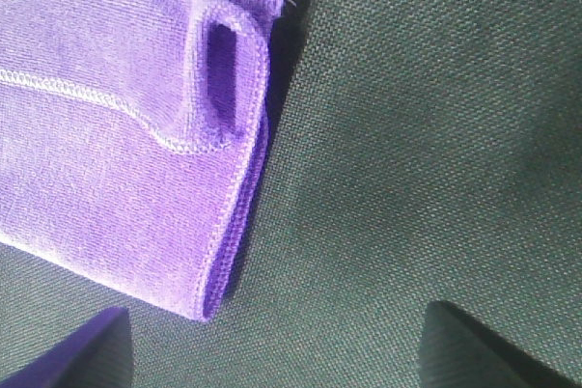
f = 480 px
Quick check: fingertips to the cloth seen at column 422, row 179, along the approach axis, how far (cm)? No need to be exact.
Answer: Roughly 7 cm.
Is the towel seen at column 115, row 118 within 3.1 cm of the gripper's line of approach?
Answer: Nope.
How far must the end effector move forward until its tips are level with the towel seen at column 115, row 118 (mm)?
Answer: Roughly 87 mm.
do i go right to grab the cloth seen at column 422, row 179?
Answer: Yep.
